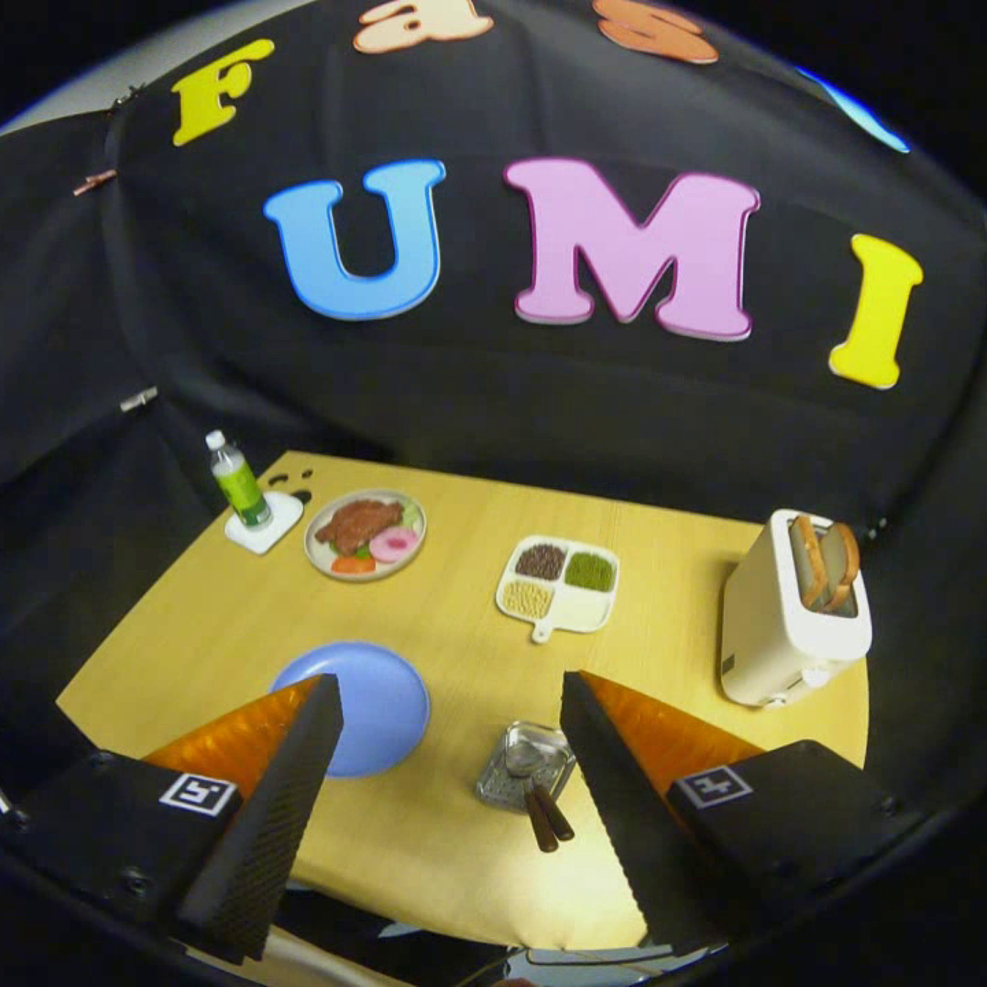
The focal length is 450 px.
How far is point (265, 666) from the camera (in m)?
0.527
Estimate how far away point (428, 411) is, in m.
0.774
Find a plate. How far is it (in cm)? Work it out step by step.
Location: (317, 550)
Opposite edges: (308, 555), (423, 517)
Size in pixels = sqrt((423 - 308)^2 + (555 - 517)^2) = 121 px
Real size: about 20.1 cm
Depth = focal length * real size / size in pixels = 450 * 20.1 / 121 = 74.8 cm
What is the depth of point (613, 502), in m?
0.754
